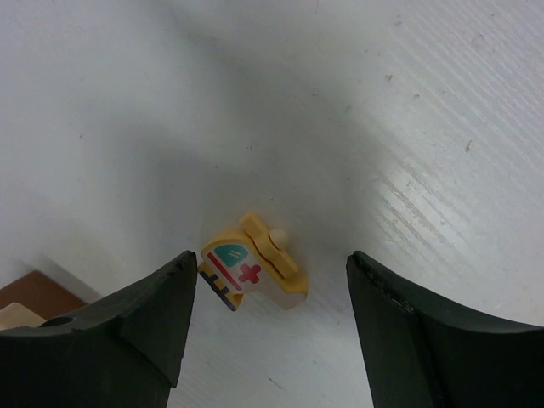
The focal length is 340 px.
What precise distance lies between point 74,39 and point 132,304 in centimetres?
12.0

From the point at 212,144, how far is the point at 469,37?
111mm

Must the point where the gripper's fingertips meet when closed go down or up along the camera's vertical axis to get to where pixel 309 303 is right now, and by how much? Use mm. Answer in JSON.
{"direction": "down", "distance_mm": 24}

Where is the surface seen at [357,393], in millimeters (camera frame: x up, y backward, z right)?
(-98, -173, 43)

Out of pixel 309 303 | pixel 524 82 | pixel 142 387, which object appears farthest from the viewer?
pixel 309 303

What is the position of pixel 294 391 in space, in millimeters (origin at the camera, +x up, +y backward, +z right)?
(-99, -177, 10)

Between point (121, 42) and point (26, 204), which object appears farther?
point (26, 204)

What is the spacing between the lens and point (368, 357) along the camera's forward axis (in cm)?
11.7

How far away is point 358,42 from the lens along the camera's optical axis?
0.131 metres

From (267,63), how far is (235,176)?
4.9 cm

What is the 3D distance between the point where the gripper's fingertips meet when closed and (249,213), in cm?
2.2

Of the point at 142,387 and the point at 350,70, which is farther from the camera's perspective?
the point at 350,70

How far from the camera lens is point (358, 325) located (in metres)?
0.132

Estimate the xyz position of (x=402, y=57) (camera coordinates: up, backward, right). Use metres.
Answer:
(0.059, -0.131, 0.050)

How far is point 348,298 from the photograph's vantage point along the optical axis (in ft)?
0.525

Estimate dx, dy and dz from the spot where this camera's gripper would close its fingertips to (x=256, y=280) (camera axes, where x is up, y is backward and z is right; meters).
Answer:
(-0.009, 0.002, -0.007)

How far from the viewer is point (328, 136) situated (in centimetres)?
14.2

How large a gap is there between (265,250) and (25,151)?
123 mm

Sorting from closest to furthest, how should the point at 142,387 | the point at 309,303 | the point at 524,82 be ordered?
the point at 142,387, the point at 524,82, the point at 309,303

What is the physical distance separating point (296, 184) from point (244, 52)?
2.31 inches

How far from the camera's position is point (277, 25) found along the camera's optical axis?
0.434 ft

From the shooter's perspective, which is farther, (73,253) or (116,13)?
(73,253)

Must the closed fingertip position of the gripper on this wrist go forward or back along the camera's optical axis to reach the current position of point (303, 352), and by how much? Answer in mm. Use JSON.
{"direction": "forward", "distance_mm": 21}

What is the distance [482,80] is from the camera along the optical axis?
131 millimetres

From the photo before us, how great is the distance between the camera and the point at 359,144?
141 millimetres

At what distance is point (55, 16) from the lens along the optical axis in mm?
139

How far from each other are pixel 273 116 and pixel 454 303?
0.316 feet
